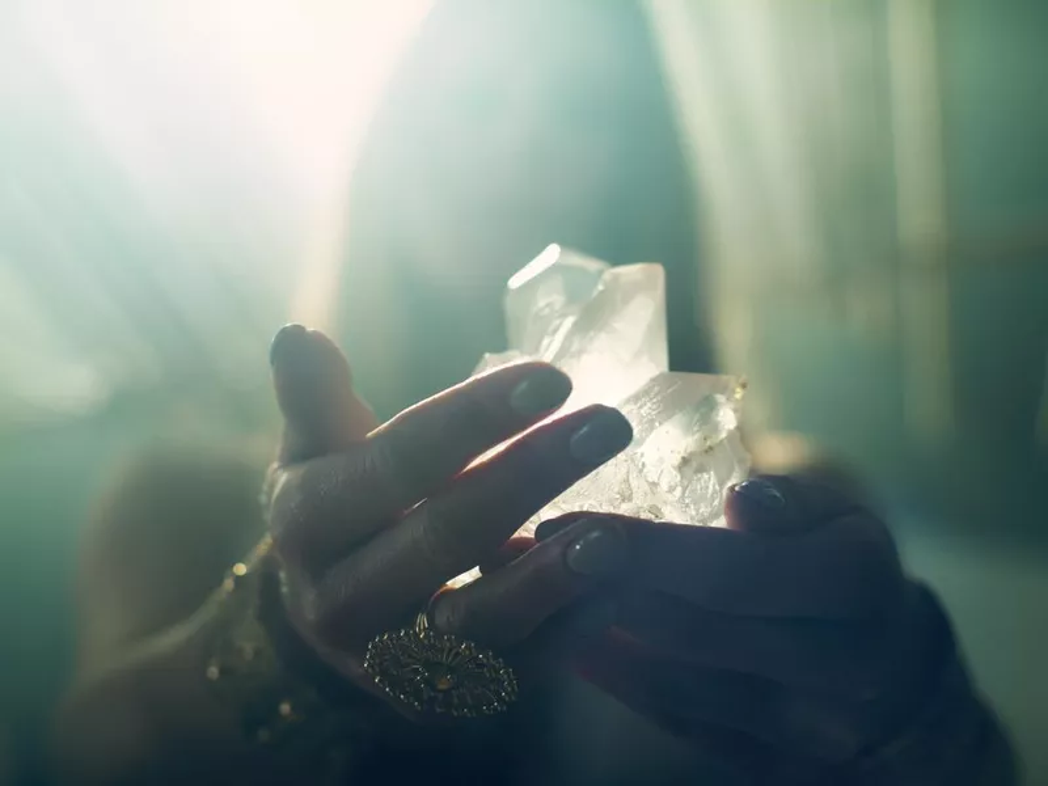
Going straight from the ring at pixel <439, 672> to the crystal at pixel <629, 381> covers 0.087 metres.
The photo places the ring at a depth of 0.261 metres.
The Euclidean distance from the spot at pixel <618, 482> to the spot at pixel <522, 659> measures 0.049 metres.
